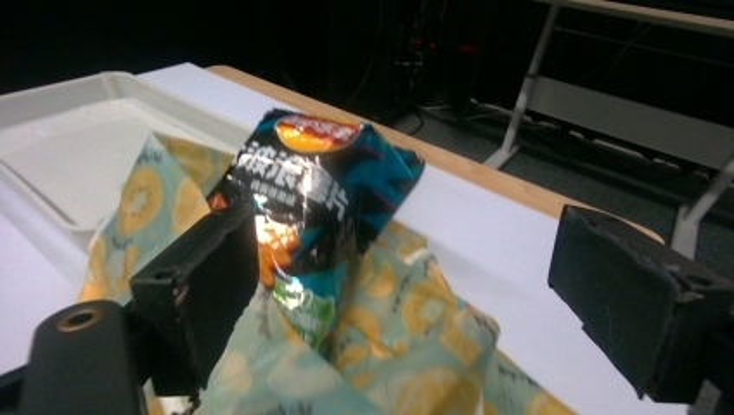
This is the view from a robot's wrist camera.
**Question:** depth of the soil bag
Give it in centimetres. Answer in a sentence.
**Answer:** I can't find the soil bag in this picture.

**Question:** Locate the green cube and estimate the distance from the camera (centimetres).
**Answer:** This photo doesn't show any green cube.

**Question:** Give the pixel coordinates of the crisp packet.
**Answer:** x=315, y=197

